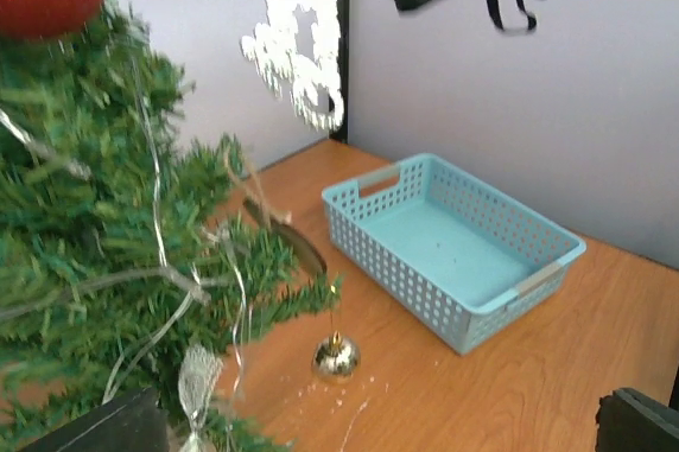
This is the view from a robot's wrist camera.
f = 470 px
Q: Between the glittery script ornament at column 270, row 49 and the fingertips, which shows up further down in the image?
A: the fingertips
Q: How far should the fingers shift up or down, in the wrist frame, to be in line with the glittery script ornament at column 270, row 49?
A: up by 6.6cm
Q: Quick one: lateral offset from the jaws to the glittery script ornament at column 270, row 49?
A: left by 4.9cm
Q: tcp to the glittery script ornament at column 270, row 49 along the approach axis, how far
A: 14.6cm
